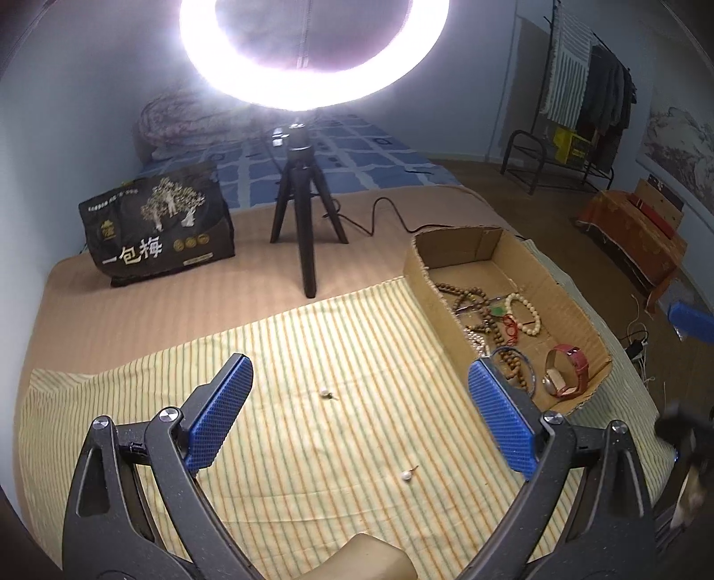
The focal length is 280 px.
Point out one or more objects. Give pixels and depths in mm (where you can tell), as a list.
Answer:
- black tripod (303, 213): 305 mm
- red watch (568, 371): 254 mm
- clothes rack (574, 107)
- striped cloth (313, 357): 272 mm
- white bead bracelet (529, 312)
- black printed bag (156, 223): 299 mm

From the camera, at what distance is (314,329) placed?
297mm

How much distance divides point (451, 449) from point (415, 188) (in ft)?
1.712

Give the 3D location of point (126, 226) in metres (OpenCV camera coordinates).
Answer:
(-0.323, -0.077, 0.278)

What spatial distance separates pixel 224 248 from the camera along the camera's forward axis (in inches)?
14.38

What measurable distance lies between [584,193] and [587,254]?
1.337 m

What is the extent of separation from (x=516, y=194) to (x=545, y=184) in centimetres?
52.1

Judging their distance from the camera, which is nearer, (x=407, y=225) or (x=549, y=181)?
(x=407, y=225)

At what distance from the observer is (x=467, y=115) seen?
1.570 meters

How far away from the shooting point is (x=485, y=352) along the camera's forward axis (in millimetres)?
277

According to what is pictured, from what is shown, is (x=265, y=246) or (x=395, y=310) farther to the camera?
(x=265, y=246)

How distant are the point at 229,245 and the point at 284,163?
432 mm

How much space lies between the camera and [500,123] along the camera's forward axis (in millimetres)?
1650

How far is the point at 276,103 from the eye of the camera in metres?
0.222

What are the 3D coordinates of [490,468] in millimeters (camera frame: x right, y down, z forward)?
(123, 173, 190)

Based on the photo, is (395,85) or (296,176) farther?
(395,85)

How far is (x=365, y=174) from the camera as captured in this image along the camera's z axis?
64.7 centimetres

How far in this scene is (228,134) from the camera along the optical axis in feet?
2.737
